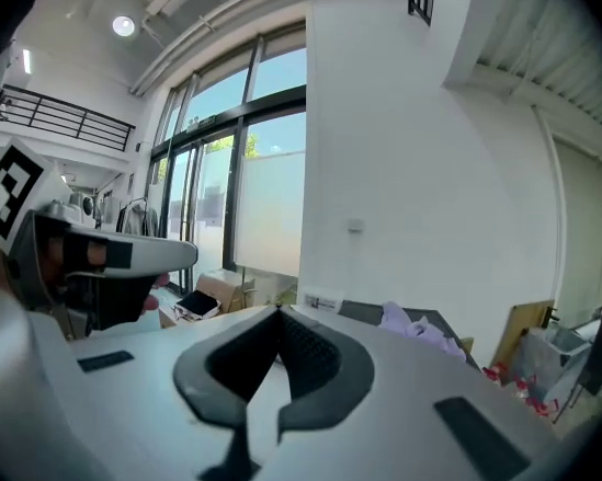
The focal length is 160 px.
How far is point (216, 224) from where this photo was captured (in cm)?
187.7

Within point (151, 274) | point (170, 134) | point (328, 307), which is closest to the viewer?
point (151, 274)

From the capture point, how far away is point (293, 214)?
153.5cm

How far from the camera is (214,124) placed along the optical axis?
1.802 metres

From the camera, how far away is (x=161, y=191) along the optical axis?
2.327 metres

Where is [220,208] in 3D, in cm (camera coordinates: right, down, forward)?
(-98.4, -38.5, 185.5)

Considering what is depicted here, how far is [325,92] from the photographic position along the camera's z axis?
1.078 m

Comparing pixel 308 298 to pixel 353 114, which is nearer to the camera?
pixel 308 298

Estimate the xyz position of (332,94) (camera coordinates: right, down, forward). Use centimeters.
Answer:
(29.5, -118.4, 106.0)

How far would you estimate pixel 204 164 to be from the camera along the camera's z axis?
6.545 ft

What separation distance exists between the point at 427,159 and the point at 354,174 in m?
0.521

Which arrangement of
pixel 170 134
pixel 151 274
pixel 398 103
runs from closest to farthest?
pixel 151 274
pixel 398 103
pixel 170 134

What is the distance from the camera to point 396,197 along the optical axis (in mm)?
999

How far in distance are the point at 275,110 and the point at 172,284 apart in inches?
116.68

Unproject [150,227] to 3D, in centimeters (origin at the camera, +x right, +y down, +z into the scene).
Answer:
(-245.9, -16.9, 206.9)

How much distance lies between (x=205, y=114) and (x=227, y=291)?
9.001ft

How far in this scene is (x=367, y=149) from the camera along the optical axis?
3.380 ft

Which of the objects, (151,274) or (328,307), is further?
(328,307)

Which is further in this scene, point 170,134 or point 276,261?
point 170,134

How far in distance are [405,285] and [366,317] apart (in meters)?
0.553

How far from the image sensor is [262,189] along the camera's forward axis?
5.449 ft

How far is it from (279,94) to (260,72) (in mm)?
783

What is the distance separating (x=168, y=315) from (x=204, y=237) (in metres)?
1.221
